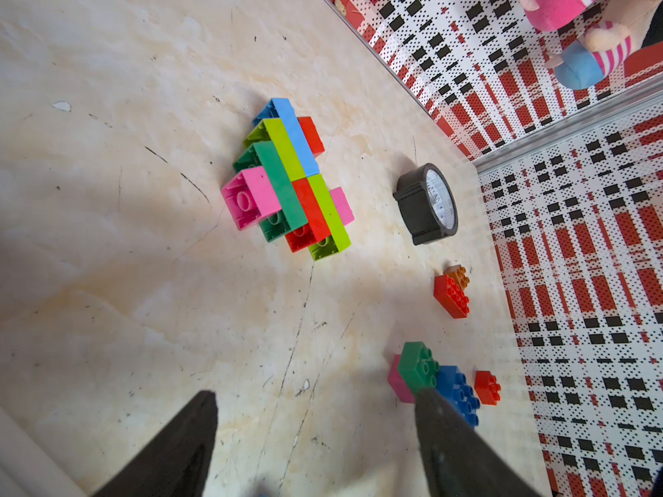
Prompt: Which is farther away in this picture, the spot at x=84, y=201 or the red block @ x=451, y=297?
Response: The red block @ x=451, y=297 lies farther out.

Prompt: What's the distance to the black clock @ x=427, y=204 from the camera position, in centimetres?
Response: It's about 37.8 centimetres away.

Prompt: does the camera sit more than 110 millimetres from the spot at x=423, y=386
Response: Yes

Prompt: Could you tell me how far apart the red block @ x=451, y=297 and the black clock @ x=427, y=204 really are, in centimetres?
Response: Around 12.8 centimetres.

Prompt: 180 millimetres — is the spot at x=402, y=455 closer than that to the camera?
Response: No

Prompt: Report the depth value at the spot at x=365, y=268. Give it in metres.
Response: I'd say 0.306 metres.

